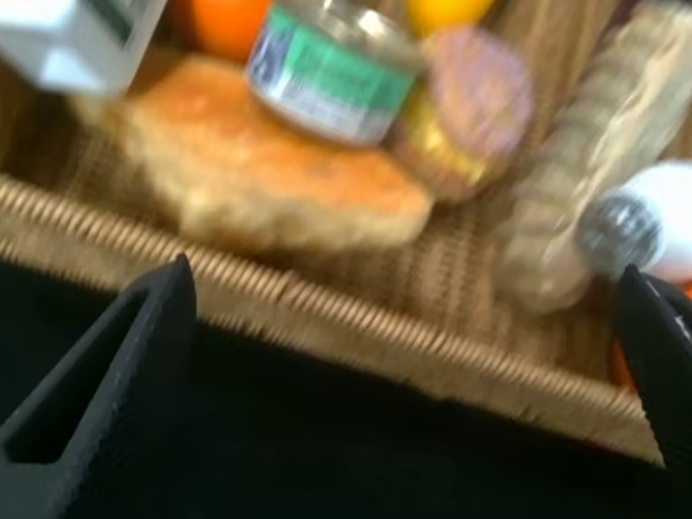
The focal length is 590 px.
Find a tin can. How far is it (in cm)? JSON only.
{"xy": [334, 63], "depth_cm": 20.5}
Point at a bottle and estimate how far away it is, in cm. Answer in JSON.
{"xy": [69, 27], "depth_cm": 18.1}
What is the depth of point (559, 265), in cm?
26.3
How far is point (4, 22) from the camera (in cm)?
18.0
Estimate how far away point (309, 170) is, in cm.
21.8
